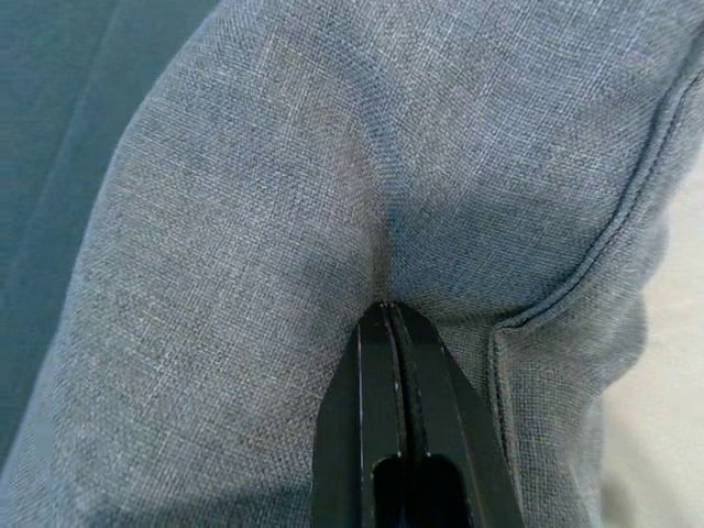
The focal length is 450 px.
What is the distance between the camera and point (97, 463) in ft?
0.267

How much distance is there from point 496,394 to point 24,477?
98mm

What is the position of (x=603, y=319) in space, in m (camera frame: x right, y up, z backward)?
(0.058, -0.014, -0.102)

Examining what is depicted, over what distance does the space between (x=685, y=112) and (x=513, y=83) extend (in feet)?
0.112

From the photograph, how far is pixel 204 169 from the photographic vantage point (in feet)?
0.307

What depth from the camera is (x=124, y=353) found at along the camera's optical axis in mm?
87

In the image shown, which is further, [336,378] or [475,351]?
[475,351]

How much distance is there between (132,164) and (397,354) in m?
0.070

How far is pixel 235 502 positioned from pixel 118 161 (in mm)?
75

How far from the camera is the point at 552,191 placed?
0.092m

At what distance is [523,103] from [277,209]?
0.055m

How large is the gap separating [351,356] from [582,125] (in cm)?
6.6

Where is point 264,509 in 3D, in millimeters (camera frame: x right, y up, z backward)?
(-16, -46, -81)

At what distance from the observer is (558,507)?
8.9 centimetres

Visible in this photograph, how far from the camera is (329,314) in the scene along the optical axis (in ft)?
0.309

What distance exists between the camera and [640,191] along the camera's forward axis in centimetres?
9.1

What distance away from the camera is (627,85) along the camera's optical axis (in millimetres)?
89

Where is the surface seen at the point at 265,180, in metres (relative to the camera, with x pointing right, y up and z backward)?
(-0.018, 0.016, -0.093)

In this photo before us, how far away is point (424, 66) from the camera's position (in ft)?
0.302
